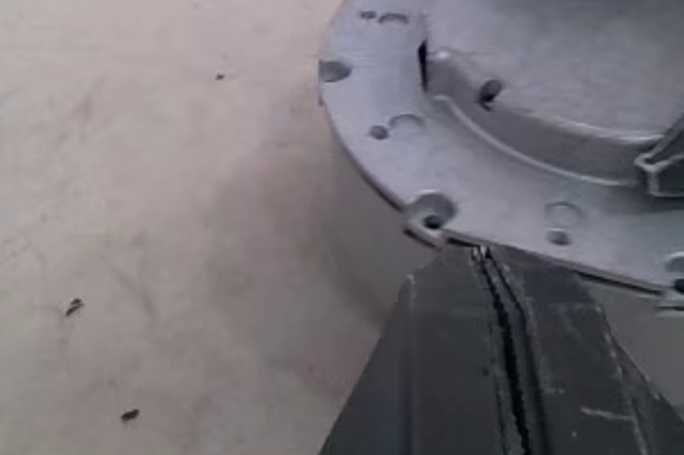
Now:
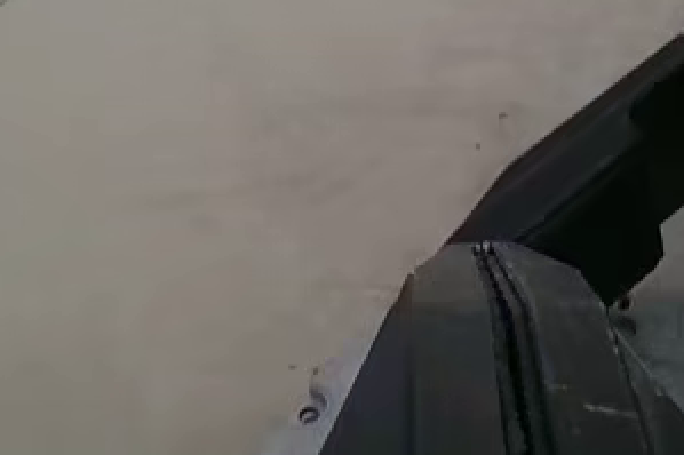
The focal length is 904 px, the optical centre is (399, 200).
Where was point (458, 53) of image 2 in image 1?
out of view
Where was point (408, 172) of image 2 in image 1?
out of view
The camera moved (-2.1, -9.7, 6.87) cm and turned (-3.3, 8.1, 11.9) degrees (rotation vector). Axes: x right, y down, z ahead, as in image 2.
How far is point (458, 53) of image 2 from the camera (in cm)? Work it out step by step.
In image 1: out of view, so can't triangulate
Estimated depth: about 22.3 cm
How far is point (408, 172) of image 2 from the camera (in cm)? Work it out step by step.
In image 1: out of view, so can't triangulate
Estimated depth: about 19.7 cm
